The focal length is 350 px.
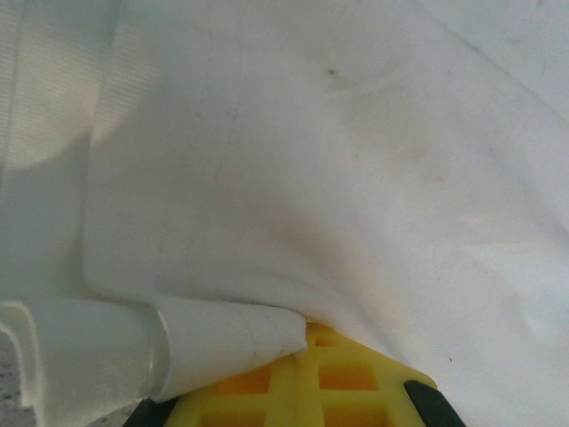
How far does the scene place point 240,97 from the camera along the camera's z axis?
0.076 metres

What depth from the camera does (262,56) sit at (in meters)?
0.077

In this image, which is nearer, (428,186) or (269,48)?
(269,48)

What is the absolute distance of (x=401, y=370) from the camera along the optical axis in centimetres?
6.6

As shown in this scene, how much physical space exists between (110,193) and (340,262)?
0.191 ft

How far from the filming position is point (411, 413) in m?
0.054

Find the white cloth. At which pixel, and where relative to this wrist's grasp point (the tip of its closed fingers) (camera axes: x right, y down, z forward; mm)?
(294,196), offset (0, -39, -8)

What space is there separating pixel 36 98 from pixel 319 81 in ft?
0.192

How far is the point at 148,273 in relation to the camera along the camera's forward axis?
0.072 metres

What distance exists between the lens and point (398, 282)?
10.8 cm

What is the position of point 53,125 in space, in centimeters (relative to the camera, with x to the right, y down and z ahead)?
(-4.3, -1.6, 6.3)

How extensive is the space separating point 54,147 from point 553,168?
15.9 centimetres

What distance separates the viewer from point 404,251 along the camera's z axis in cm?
10.7

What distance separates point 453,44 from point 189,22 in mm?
75

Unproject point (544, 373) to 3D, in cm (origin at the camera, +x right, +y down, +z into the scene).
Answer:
(11.6, 7.2, 15.6)

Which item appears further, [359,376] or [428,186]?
[428,186]

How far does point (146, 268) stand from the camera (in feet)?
0.235

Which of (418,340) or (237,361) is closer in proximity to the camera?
(237,361)
